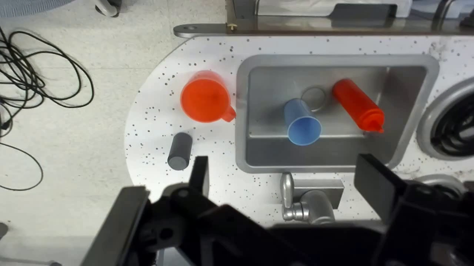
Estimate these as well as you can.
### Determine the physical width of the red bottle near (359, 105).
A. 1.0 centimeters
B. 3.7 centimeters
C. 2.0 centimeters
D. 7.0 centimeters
B

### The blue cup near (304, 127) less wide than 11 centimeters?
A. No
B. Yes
B

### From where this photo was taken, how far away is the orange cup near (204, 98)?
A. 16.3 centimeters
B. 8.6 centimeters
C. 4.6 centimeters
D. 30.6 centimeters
D

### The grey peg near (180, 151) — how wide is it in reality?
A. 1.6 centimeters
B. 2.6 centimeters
B

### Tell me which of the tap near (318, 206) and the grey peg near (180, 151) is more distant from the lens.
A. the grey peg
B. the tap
B

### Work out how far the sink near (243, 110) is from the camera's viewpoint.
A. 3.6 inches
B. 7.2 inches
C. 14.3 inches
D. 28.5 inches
C

